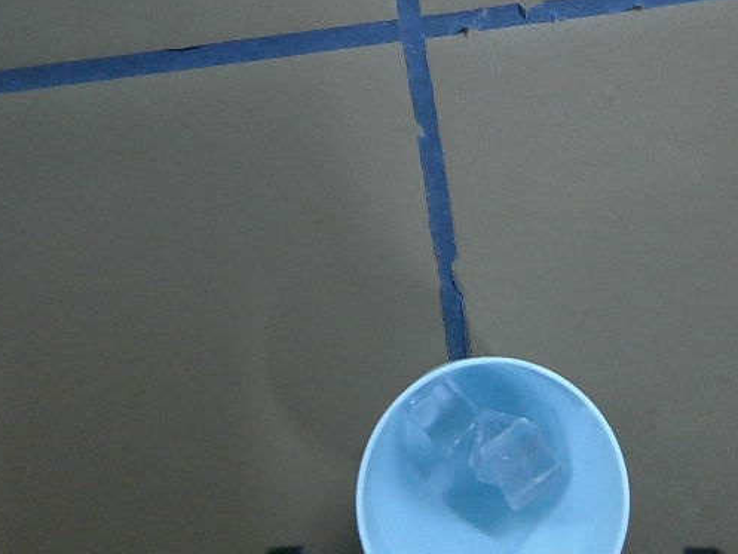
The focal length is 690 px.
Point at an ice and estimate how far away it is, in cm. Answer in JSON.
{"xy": [511, 458], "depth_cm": 26.7}
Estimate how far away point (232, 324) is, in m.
0.276
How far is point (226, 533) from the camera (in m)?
0.266
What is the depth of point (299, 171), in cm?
28.4
